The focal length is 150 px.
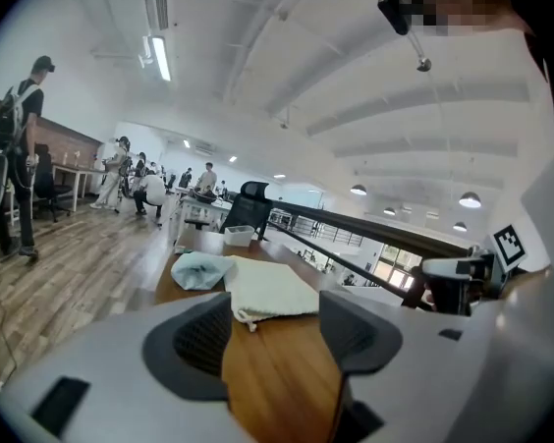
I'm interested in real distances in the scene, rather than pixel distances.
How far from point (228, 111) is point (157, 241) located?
12.281 feet

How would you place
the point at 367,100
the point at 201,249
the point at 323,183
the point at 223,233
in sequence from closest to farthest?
the point at 201,249 → the point at 223,233 → the point at 367,100 → the point at 323,183

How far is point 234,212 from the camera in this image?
55.53 inches

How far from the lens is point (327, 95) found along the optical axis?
264.7 cm

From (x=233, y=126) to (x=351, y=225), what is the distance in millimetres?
4300

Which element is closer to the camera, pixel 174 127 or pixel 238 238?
pixel 238 238

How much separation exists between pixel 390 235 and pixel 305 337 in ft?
1.711

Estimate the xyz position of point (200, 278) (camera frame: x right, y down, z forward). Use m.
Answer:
(-0.159, 0.120, 0.278)

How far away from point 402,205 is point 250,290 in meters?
7.630

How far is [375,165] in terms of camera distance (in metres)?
4.709

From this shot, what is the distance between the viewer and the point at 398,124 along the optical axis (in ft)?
8.482

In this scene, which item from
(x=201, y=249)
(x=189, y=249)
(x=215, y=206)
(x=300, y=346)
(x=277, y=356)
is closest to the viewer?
(x=277, y=356)

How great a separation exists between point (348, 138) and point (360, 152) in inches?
25.70

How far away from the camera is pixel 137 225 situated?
6.731 feet

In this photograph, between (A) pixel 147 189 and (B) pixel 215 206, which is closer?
(B) pixel 215 206

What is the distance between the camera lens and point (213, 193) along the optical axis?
1.972 meters

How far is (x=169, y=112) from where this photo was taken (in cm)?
281.9

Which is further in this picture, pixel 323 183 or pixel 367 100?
pixel 323 183

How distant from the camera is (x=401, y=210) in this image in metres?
5.413

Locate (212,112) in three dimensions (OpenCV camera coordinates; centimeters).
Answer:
(-173.8, -297.1, 329.0)

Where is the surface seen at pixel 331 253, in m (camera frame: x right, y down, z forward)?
(0.304, 0.181, 0.790)

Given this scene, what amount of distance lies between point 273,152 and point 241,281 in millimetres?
4595

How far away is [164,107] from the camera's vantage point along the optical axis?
8.897 ft
